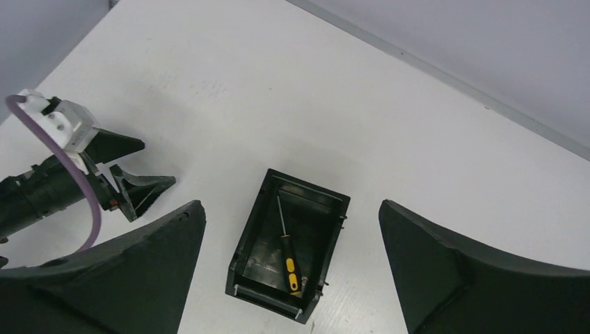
Distance of the screwdriver from camera < 40 inches?

Yes.

From where this photo was taken, how far away is the point at [543, 242]?

18.5 inches.

What's the distance between the point at [225, 145] and the point at [399, 268]?

16.4 inches.

